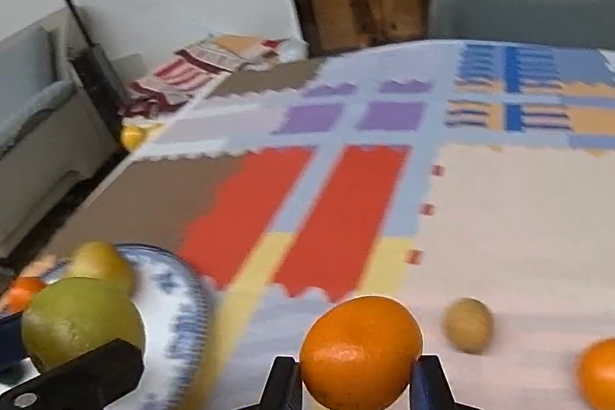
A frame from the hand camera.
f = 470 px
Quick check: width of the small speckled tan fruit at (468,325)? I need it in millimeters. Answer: 26mm
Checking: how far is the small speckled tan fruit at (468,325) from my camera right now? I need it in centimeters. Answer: 22.3cm
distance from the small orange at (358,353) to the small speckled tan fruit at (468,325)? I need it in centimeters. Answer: 12.3cm
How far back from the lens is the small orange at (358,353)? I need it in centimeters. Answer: 11.4cm
